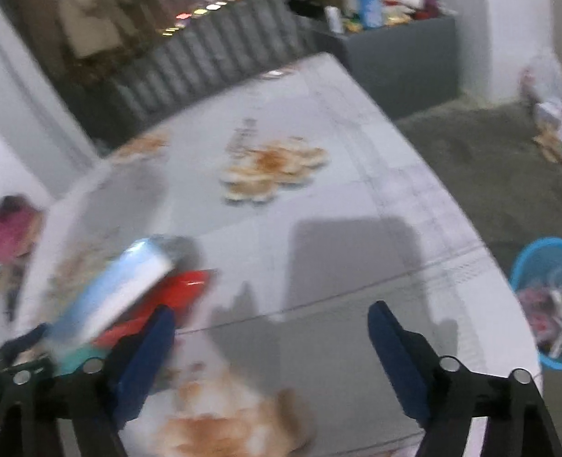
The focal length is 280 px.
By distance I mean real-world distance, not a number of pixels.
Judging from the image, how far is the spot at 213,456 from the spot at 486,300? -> About 20 cm
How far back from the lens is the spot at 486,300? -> About 14 cm
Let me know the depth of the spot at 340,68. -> About 39 cm
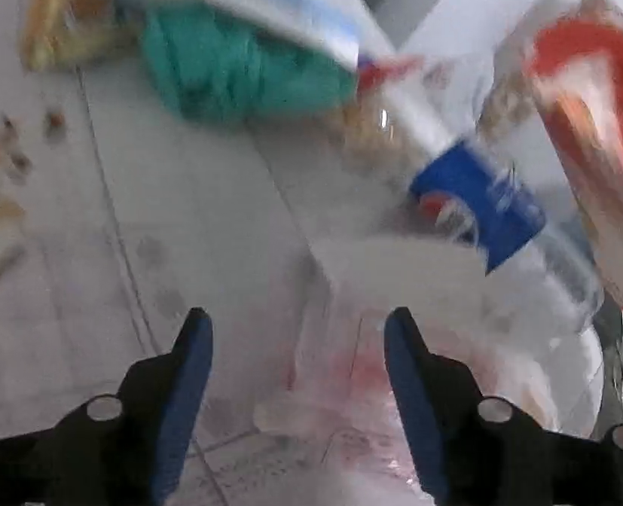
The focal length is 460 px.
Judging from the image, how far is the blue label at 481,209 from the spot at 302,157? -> About 12 cm
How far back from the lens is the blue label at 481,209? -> About 27 cm
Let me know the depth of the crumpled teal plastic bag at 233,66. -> About 22 cm
